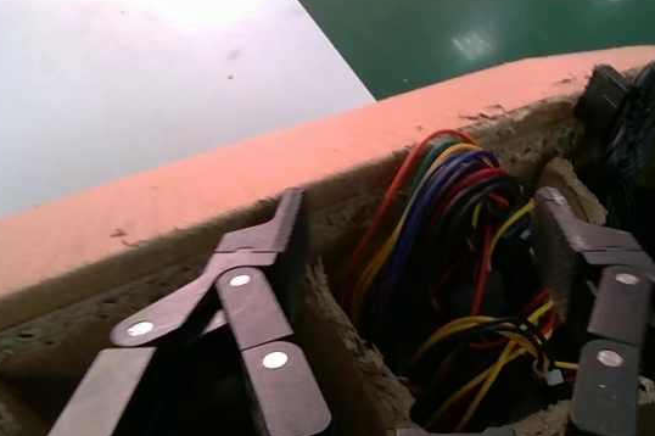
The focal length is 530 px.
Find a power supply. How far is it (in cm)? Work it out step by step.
Position in the image: (463, 260)
Edge pixels: (391, 182), (529, 395)
Size in the image = sqrt((529 - 391)**2 + (395 - 182)**2) = 254 px
Real size ~ 7.8 cm
Depth = focal length * real size / size in the image = 530 * 7.8 / 254 = 16.3 cm
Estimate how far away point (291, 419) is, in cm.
7.7
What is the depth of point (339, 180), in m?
0.171
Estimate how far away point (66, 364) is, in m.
0.150
